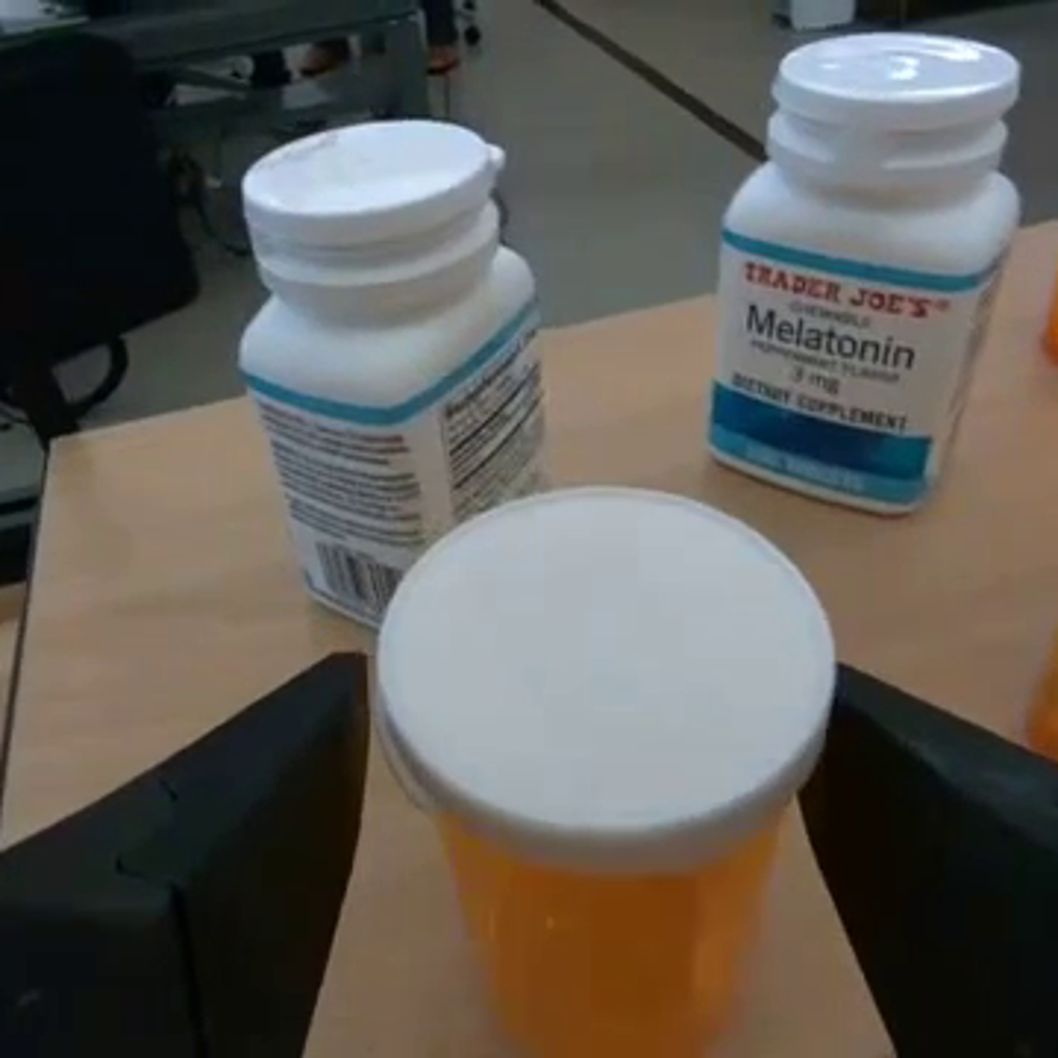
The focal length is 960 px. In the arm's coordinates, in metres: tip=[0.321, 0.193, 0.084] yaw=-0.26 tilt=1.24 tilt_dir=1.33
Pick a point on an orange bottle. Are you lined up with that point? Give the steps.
Orange bottle: pixel (601, 794)
Going straight down, the gripper lands at: (590, 704)
Error right in the picture ~ 0.000 m
Error up in the picture ~ -0.023 m
Picture right, in the arm's axes = (cos(yaw), sin(yaw)) = (cos(-0.26), sin(-0.26)) = (0.966, -0.257)
Picture up, in the arm's axes = (-sin(yaw), cos(yaw)) = (0.257, 0.966)
Move = error right * picture right + error up * picture up = 0.000 * (0.966, -0.257) + (-0.023) * (0.257, 0.966) = (-0.006, -0.022) m
Target = tip + move = (0.321, 0.193) + (-0.006, -0.022) = (0.315, 0.171) m
Length of the move = sqrt((-0.006)**2 + (-0.022)**2) = 0.023 m
Lined up (within 0.02 m)? 0.023 >= 0.02, so no
